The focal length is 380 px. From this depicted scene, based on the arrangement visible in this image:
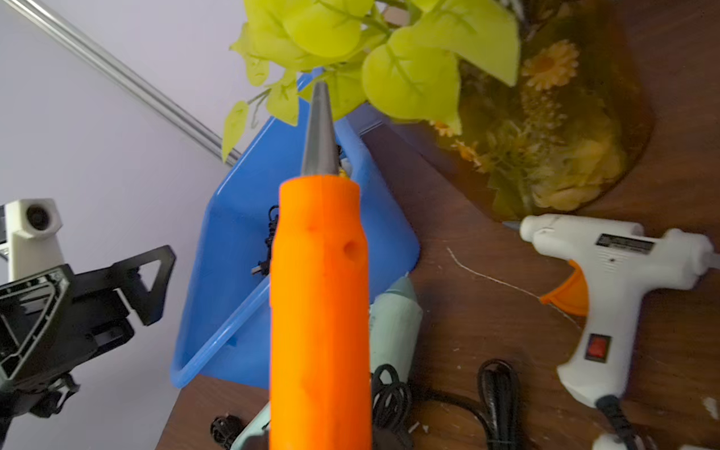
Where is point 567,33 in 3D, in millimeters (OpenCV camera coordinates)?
(114, -100, 238)

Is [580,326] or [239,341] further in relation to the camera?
[239,341]

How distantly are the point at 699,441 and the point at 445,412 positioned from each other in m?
0.142

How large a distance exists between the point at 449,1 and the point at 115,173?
776 millimetres

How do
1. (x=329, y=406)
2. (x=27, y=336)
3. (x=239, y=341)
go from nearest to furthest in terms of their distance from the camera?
(x=329, y=406) < (x=27, y=336) < (x=239, y=341)

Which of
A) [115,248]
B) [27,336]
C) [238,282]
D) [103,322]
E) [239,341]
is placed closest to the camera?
[27,336]

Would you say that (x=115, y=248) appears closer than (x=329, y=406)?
No

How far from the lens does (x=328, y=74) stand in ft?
0.711

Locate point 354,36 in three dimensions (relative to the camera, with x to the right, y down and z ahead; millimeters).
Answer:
(-4, -89, 199)

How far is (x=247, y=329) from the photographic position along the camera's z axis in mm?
365

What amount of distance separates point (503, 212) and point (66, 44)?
2.745 feet

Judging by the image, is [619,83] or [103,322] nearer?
[619,83]

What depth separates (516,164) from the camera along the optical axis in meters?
0.294

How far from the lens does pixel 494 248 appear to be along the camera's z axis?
0.349 m

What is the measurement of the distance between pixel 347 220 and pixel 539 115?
22.0 cm

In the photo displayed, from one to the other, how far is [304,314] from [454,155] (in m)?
0.239

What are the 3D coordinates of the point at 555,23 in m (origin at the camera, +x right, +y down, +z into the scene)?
(0.104, -0.103, 0.232)

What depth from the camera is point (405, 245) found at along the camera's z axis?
0.383 metres

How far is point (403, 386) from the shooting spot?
0.971 feet

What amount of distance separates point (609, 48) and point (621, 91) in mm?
30

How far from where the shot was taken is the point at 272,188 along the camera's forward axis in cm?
67.9

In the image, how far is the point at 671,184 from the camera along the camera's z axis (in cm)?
28.0

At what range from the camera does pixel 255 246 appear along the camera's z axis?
0.665 m
